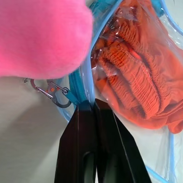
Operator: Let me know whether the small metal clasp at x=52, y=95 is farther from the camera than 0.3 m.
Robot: Nope.
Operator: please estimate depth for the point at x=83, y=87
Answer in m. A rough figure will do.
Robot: 0.09 m.
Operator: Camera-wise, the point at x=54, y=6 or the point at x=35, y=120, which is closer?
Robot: The point at x=54, y=6.
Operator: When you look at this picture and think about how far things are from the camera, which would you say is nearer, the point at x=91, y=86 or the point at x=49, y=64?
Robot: The point at x=49, y=64.
